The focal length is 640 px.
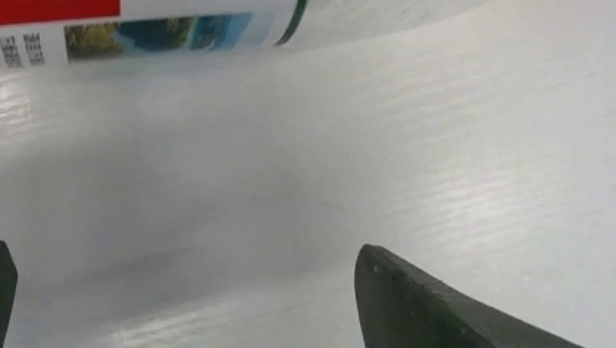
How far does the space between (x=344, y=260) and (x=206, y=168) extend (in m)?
0.052

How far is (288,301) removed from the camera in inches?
7.63

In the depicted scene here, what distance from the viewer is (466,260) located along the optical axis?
213 millimetres

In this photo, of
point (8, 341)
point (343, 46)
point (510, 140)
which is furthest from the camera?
point (510, 140)

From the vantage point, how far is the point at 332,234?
0.643 ft

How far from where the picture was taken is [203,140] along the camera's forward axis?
178 millimetres

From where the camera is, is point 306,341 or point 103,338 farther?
point 306,341

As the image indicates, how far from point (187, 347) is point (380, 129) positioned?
0.086 meters

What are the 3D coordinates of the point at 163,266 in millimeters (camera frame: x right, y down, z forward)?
(-42, 27, 179)

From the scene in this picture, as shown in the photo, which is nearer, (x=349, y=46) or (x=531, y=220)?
(x=349, y=46)

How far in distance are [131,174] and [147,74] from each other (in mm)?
28

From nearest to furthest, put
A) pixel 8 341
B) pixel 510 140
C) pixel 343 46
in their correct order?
pixel 8 341 < pixel 343 46 < pixel 510 140

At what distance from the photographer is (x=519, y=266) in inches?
8.68

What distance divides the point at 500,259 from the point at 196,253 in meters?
0.100

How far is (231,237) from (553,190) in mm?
107

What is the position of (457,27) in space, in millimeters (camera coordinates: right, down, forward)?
(44, -44, 201)

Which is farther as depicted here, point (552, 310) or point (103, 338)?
point (552, 310)

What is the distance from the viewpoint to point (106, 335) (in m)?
0.176

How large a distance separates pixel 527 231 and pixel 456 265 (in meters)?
0.027

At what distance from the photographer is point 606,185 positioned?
0.746ft

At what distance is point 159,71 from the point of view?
0.562 feet

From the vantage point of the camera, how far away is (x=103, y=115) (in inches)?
6.59

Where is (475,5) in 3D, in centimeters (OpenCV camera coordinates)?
(4.8, -5.0, 19.9)
